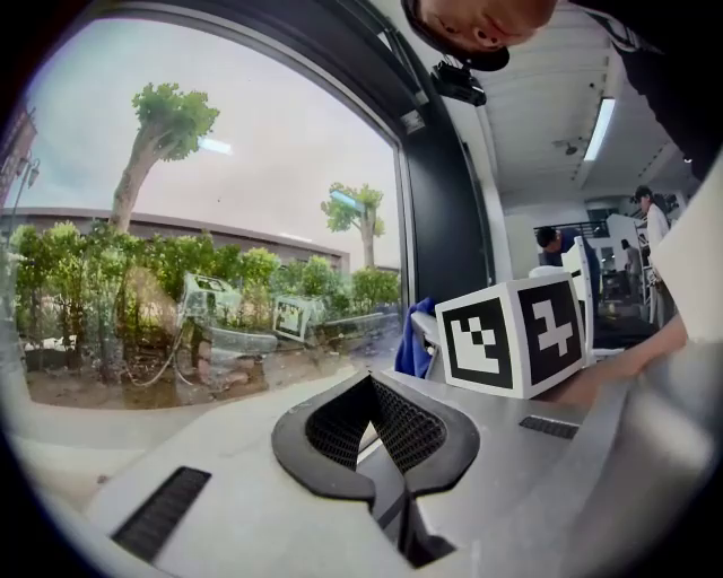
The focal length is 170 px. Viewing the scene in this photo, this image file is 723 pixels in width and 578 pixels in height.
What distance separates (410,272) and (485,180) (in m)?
3.116

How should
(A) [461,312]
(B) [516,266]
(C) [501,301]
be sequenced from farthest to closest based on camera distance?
1. (B) [516,266]
2. (A) [461,312]
3. (C) [501,301]

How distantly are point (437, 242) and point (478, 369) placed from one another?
0.241m

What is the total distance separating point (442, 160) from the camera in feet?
0.839

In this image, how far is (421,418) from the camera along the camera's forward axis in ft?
0.208

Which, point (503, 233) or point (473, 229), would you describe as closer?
point (473, 229)

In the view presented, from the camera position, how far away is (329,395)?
0.245 feet

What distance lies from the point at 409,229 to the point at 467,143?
2504 millimetres

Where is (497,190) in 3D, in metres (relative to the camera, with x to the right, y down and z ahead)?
(2.149, -1.607, 2.175)

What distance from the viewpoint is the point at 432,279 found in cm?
28.9

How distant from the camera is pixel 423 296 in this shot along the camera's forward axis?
30.0 centimetres

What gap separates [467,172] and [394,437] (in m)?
0.356

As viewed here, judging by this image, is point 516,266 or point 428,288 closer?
point 428,288

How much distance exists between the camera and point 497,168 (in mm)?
1995

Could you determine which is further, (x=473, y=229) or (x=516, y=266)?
(x=516, y=266)

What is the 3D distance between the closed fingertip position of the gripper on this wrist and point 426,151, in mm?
375

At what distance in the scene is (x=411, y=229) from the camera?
30.8 cm

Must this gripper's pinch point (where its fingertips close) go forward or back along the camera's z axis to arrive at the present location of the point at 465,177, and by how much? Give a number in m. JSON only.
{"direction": "forward", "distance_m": 0.125}

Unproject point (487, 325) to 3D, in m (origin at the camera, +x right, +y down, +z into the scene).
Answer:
(0.064, 0.020, 0.078)

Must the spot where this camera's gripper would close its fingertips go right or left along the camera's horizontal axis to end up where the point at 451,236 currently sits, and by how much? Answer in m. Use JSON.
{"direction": "right", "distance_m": 0.134}

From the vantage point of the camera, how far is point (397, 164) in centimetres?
31.6

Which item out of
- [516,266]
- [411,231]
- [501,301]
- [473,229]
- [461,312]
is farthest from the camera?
[516,266]

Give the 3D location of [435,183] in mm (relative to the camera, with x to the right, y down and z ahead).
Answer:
(125, -190, 271)

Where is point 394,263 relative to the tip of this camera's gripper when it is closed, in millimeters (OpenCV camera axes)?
(46, -100, 209)

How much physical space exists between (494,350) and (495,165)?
10.651 ft

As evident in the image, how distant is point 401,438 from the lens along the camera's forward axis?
0.237 feet

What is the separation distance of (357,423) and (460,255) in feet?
0.880
